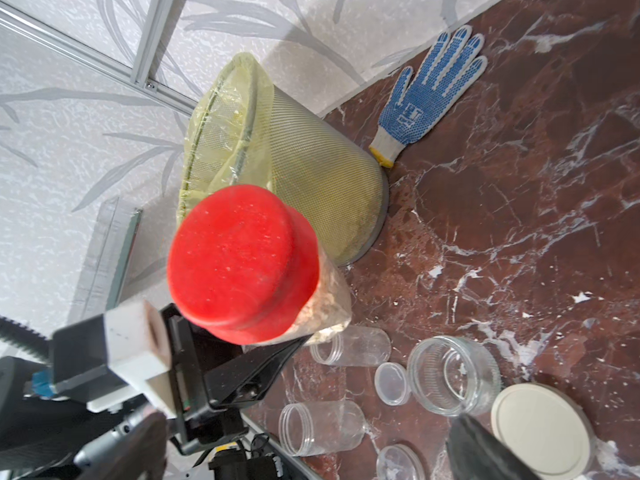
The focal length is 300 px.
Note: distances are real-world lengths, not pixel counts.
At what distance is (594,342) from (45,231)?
0.932 m

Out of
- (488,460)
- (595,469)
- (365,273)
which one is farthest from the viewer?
(365,273)

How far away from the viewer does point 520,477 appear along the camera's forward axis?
0.068 m

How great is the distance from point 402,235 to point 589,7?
32.2cm

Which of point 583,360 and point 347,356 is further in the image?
point 347,356

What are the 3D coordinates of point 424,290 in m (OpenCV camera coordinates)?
(0.150, 0.068, 0.443)

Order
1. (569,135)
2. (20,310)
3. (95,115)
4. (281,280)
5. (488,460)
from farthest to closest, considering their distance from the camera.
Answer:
(95,115)
(20,310)
(569,135)
(281,280)
(488,460)

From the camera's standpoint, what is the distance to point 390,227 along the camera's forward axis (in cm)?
51.8

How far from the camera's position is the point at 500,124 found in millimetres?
419

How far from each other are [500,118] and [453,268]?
0.195m

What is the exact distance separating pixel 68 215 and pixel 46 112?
214mm

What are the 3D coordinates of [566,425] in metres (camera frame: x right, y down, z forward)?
(0.226, 0.160, 0.284)

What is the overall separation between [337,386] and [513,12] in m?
0.588

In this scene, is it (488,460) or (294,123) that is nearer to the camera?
(488,460)

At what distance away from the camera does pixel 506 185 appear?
1.290 feet

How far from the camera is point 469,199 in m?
0.424

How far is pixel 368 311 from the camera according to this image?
513 millimetres

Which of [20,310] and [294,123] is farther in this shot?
[20,310]

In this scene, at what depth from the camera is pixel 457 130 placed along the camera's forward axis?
46.5 centimetres

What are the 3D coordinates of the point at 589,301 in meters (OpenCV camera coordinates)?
(0.263, 0.057, 0.308)

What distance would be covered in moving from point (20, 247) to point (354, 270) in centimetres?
69.7

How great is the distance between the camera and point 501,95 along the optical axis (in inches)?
16.80

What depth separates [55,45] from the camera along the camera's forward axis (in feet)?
2.149
